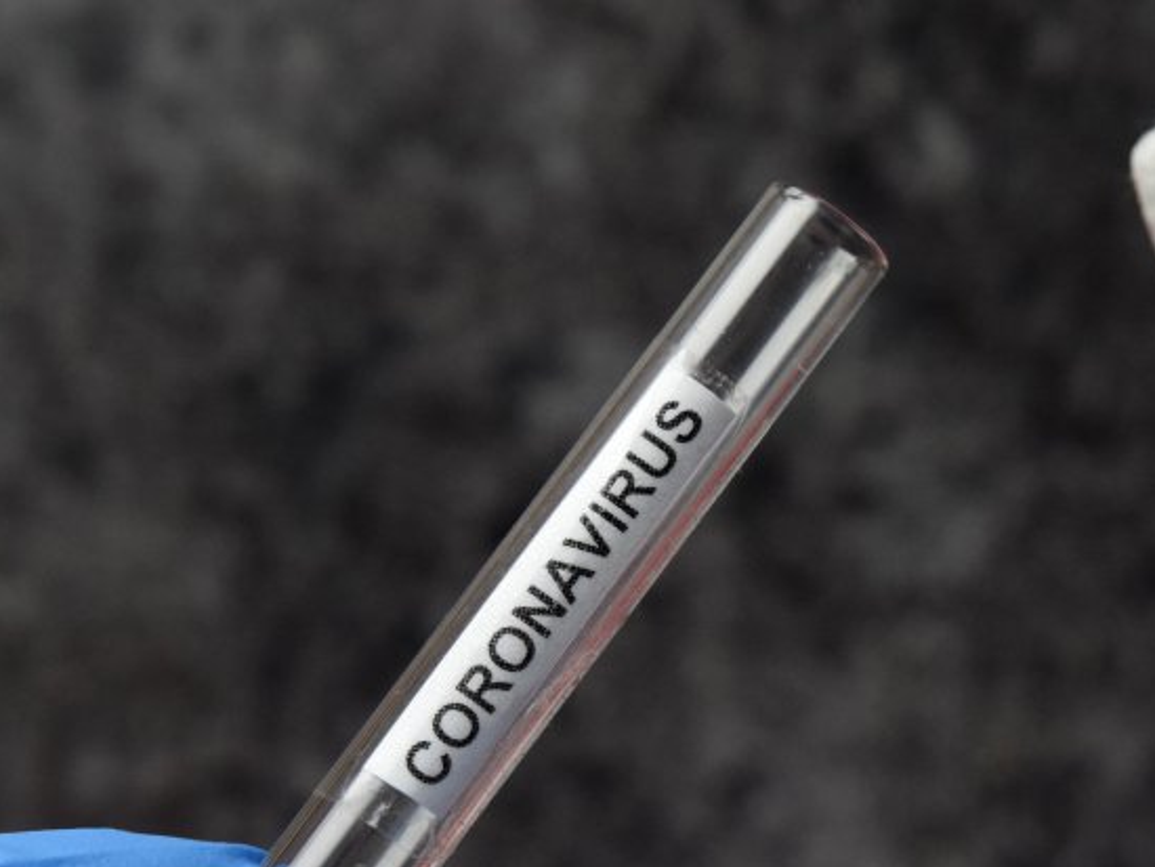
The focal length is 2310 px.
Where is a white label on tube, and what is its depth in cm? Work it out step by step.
Pixel: (551, 593)
Edge pixels: (404, 790), (706, 387)
Size in pixels = sqrt((706 - 404)^2 + (790 - 387)^2) = 504 px
True size: about 4.1 cm
Depth = focal length * true size / size in pixels = 2310 * 4.1 / 504 = 18.8 cm
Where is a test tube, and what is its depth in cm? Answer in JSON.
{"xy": [565, 569], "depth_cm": 18.7}
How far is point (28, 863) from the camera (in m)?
0.200
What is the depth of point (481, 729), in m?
0.186
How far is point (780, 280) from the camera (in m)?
0.191
